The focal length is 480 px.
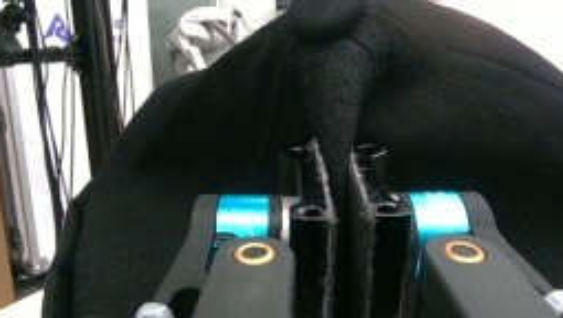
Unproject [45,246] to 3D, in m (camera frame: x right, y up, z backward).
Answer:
(-0.999, -0.369, -2.015)

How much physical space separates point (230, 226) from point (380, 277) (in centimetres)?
2.8

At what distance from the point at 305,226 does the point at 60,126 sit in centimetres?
142.2

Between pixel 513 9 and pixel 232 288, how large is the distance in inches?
66.07

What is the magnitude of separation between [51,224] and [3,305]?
0.387 metres

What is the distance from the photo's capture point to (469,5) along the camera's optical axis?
1.538 metres

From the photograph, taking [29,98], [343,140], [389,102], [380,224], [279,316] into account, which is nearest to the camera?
[279,316]

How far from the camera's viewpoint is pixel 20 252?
6.556ft

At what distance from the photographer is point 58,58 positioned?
132.1 centimetres

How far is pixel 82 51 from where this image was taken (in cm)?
136.8

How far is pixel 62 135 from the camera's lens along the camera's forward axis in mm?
1340

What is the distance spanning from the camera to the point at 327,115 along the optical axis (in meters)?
0.112

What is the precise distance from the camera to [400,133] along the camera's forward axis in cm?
12.7

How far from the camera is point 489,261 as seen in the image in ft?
0.227

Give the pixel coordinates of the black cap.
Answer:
(473,126)

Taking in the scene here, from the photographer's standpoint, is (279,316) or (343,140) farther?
(343,140)

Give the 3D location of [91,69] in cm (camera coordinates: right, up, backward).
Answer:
(-54.5, 25.7, -137.1)
